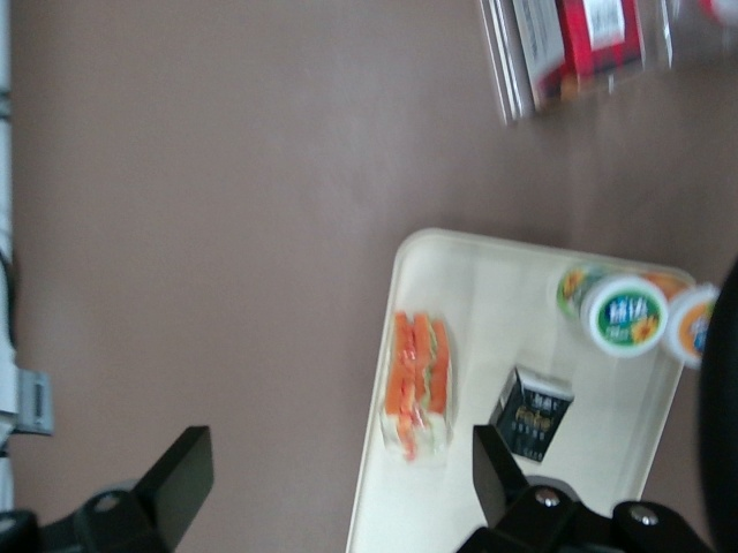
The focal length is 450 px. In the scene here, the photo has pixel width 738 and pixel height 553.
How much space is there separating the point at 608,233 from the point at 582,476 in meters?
0.24

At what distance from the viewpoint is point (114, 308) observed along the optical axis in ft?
1.44

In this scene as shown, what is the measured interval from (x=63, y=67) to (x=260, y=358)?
1.047 ft

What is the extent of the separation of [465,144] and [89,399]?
0.46m

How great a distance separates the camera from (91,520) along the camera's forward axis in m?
0.09

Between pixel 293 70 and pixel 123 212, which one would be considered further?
pixel 123 212

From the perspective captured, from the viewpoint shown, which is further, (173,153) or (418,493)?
(418,493)

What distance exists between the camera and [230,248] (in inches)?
16.33

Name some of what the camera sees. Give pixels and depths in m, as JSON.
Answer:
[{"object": "small black packet", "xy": [531, 414], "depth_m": 0.389}]

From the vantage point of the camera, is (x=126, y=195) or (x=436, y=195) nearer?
(x=436, y=195)

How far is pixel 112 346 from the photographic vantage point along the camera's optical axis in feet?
1.47

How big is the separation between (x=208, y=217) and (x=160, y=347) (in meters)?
0.14

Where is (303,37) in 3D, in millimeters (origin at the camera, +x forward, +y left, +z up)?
(372, 59, 203)

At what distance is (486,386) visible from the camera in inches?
16.44

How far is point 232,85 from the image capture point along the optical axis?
1.264 ft

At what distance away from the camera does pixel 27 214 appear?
42.7 cm

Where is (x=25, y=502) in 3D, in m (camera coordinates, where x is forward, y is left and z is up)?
(0.496, 0.392, -0.254)

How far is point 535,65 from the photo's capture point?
31.5 cm
